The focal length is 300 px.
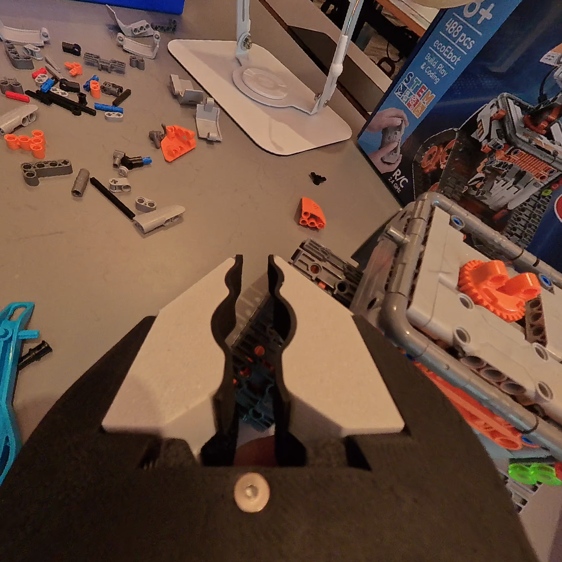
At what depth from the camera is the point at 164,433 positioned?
0.196 feet

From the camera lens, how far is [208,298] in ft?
0.33

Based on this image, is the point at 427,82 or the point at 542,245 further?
the point at 427,82

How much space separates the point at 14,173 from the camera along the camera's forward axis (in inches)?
7.86

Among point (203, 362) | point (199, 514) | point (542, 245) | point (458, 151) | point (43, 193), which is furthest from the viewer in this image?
point (458, 151)

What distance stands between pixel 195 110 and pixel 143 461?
350 millimetres

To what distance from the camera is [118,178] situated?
0.762 feet

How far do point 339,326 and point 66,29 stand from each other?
0.44 m

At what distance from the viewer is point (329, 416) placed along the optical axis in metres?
0.07

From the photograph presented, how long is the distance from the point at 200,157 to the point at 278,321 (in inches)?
9.12

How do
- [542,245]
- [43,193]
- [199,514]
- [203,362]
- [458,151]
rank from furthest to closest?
1. [458,151]
2. [542,245]
3. [43,193]
4. [203,362]
5. [199,514]

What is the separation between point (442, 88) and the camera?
1.027 feet

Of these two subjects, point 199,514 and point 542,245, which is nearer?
point 199,514

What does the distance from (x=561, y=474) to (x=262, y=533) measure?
0.12 m

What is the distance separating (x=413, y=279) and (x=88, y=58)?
14.61 inches

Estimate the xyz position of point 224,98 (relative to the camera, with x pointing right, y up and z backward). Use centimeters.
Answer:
(-6.7, 21.2, -34.6)

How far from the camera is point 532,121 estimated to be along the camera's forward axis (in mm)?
262

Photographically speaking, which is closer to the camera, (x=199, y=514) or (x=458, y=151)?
(x=199, y=514)

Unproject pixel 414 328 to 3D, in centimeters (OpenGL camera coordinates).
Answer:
(4.2, -1.6, -10.0)

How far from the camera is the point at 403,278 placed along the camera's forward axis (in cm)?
11.1

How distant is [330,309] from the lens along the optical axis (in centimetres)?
9.9

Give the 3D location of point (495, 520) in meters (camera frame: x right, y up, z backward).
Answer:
(0.036, -0.040, -0.053)

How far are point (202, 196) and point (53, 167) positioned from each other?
0.11 metres
